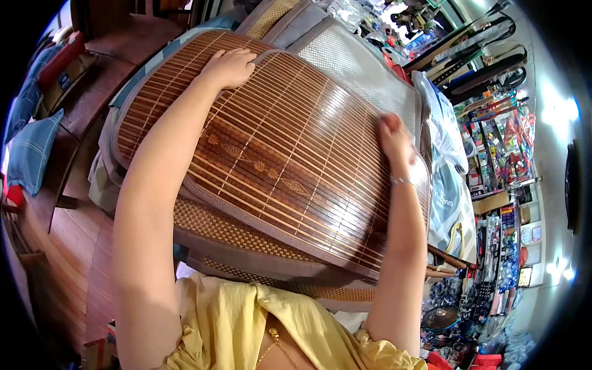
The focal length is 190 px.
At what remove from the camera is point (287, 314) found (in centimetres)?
22.8

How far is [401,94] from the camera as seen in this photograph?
1.863ft

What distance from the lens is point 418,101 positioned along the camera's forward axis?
58.4 cm

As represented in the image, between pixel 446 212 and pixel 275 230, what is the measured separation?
67.8 cm

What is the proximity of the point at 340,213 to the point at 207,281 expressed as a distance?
274 mm

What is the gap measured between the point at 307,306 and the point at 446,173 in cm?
74.6

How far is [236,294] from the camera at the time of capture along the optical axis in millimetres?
237

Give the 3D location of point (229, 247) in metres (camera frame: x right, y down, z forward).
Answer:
(-0.098, 0.098, 0.284)

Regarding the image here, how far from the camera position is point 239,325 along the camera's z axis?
18.8 cm

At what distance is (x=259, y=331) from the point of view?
193 millimetres

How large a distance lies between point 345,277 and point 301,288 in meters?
0.09

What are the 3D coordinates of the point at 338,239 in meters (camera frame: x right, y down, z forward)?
(0.082, 0.089, 0.307)

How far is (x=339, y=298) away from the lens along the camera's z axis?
373 millimetres

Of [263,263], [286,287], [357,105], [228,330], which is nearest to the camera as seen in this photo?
[228,330]

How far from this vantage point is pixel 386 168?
0.39 metres

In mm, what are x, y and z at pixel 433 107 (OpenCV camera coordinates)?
(597, -331, 572)

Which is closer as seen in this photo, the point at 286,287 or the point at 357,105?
the point at 286,287

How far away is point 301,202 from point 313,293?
0.21 meters

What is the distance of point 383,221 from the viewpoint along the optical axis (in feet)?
1.14

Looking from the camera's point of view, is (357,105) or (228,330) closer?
(228,330)

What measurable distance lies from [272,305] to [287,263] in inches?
3.31

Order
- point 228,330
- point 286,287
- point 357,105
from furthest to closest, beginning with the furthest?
point 357,105 > point 286,287 > point 228,330
